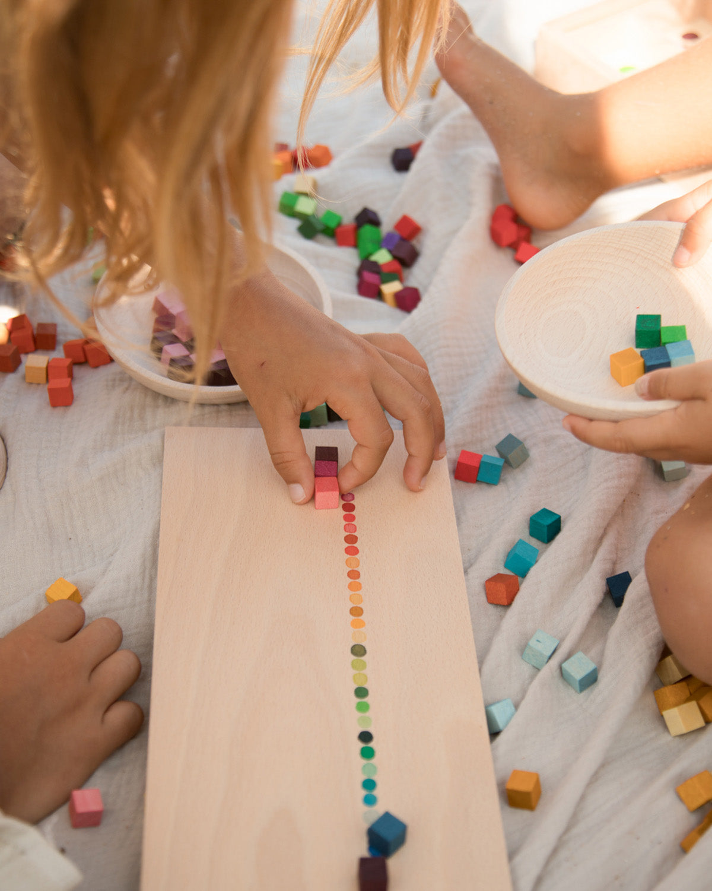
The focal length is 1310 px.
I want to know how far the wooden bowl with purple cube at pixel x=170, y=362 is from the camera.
27 inches.
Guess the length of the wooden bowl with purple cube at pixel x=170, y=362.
5 inches.
